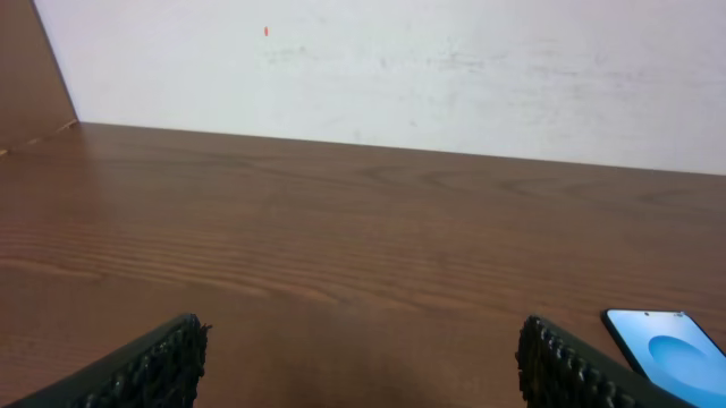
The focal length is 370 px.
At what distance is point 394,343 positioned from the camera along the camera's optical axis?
29.2 centimetres

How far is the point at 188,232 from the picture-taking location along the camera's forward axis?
401 millimetres

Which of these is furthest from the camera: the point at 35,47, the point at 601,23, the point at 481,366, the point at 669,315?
the point at 35,47

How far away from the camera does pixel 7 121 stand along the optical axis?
549 millimetres

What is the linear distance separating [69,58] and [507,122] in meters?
0.734

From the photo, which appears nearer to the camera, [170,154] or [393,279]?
[393,279]

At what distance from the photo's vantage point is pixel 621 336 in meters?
0.299

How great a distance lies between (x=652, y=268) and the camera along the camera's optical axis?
1.272ft

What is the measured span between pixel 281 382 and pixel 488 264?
0.756ft

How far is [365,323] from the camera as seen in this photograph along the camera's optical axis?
0.309m

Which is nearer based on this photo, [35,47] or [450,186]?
[450,186]

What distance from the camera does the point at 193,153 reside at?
57.0cm

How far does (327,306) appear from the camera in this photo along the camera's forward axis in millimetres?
322

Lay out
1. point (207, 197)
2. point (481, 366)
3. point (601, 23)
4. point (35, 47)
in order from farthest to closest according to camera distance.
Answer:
point (35, 47) → point (601, 23) → point (207, 197) → point (481, 366)

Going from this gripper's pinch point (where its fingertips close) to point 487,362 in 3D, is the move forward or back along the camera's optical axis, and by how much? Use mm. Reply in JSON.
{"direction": "forward", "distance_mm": 187}

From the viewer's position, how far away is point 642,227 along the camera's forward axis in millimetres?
453

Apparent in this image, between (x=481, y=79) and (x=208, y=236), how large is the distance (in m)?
0.446

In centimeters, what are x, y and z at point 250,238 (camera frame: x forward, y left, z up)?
(39.9, 12.5, -3.7)

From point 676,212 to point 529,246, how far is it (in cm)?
25.0

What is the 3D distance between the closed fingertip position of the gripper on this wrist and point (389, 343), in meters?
0.213

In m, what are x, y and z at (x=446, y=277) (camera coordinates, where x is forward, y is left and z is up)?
(0.361, -0.079, -0.071)

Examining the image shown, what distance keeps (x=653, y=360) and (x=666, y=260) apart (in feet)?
0.566

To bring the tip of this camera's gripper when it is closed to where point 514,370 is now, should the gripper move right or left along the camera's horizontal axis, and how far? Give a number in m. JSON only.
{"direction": "right", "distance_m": 0.114}

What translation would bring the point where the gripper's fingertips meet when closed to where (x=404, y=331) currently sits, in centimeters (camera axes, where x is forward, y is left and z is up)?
(20.8, -3.3, -7.1)

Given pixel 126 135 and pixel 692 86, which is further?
pixel 126 135

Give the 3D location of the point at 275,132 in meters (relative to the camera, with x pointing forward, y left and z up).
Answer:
(0.641, 0.157, 0.126)

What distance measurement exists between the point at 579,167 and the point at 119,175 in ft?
2.274
